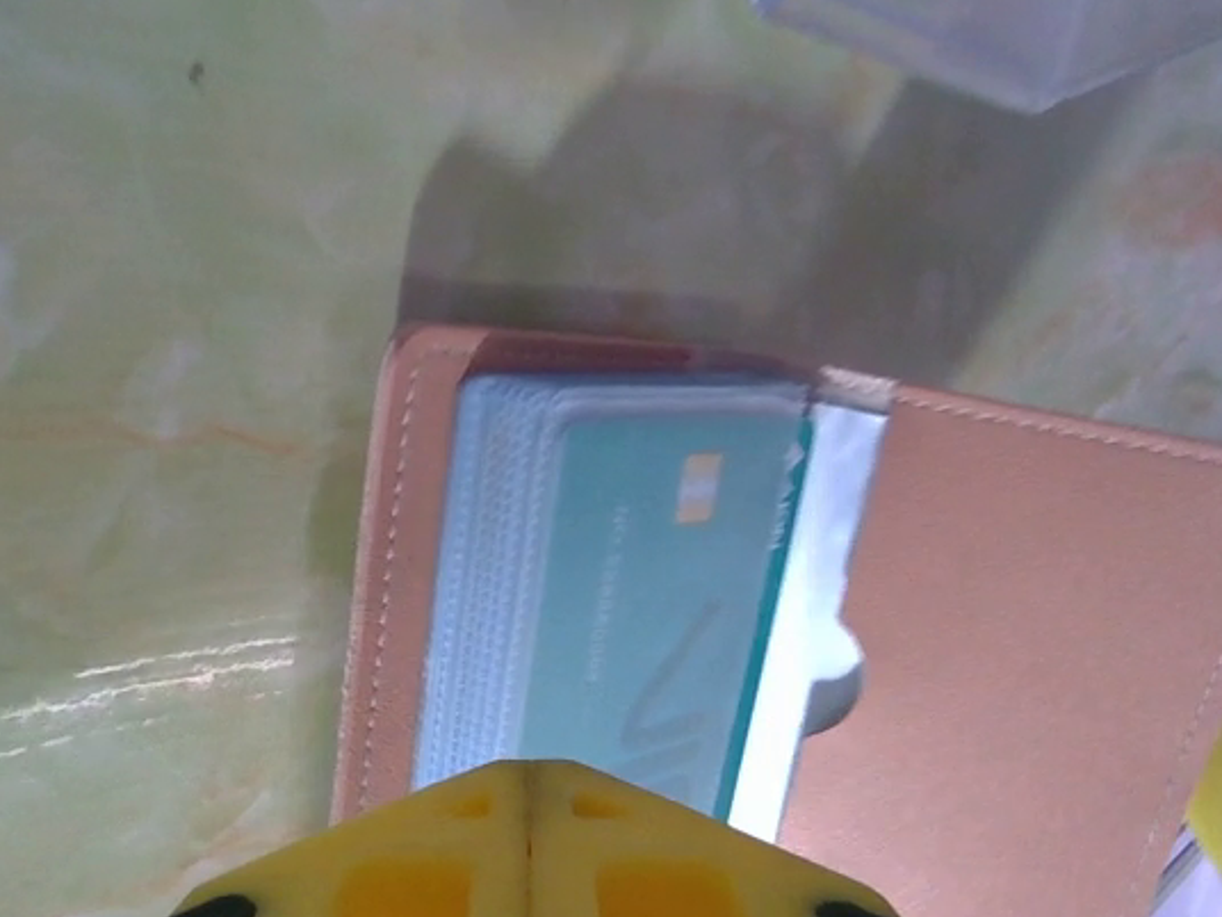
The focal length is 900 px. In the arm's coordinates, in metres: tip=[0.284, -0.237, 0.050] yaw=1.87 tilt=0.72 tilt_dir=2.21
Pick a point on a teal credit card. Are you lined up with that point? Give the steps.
Teal credit card: pixel (618, 512)
Where the gripper would land, going straight down: (372, 636)
Gap right in the picture ≈ 0.031 m
Gap up in the picture ≈ 0.016 m
Picture right, in the arm's axes = (cos(yaw), sin(yaw)) = (cos(1.87), sin(1.87)) = (-0.295, 0.956)
Picture up, in the arm's axes = (-sin(yaw), cos(yaw)) = (-0.956, -0.295)
Move = gap right × picture right + gap up × picture up = 0.031 × (-0.295, 0.956) + 0.016 × (-0.956, -0.295) = (-0.024, 0.025) m
New position = tip + move = (0.284, -0.237) + (-0.024, 0.025) = (0.260, -0.212) m
Length of the move = √((-0.024)² + 0.025²) = 0.035 m
Lined up (within 0.02 m)? 0.035 ≥ 0.02, so no
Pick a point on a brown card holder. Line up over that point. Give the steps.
Brown card holder: pixel (1049, 573)
Where the gripper would land, going straight down: (372, 636)
Gap right in the picture ≈ 0.095 m
Gap up in the picture ≈ 0.001 m
Picture right, in the arm's axes = (cos(yaw), sin(yaw)) = (cos(1.87), sin(1.87)) = (-0.295, 0.956)
Picture up, in the arm's axes = (-sin(yaw), cos(yaw)) = (-0.956, -0.295)
Move = gap right × picture right + gap up × picture up = 0.095 × (-0.295, 0.956) + 0.001 × (-0.956, -0.295) = (-0.029, 0.091) m
New position = tip + move = (0.284, -0.237) + (-0.029, 0.091) = (0.255, -0.146) m
Length of the move = √((-0.029)² + 0.091²) = 0.096 m
Already lined up (within 0.02 m)? 0.096 ≥ 0.02, so no
